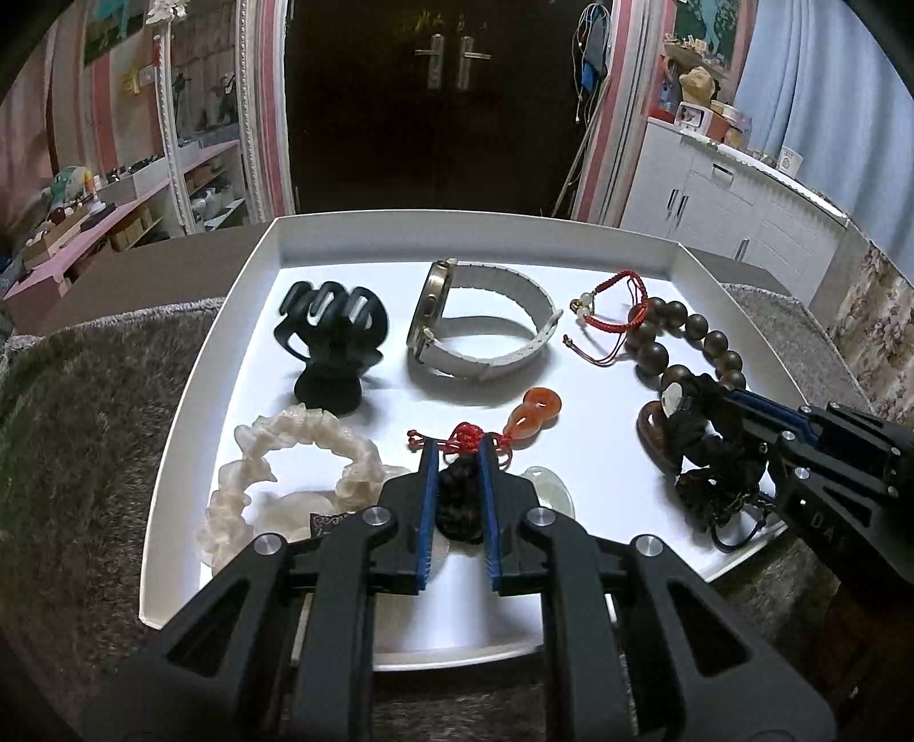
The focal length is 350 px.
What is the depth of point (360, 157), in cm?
140.2
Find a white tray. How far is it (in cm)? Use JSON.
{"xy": [243, 377], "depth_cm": 15.3}
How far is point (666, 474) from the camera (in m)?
0.142
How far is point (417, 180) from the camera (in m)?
1.532
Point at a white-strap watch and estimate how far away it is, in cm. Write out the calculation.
Pixel: (445, 274)
Opposite edges: (419, 300), (545, 345)
Size in pixels = sqrt((545 - 419)**2 + (345 - 300)**2) = 134 px
True size ~ 6.2 cm
Depth = focal length * true size / size in pixels = 350 * 6.2 / 134 = 16.2 cm
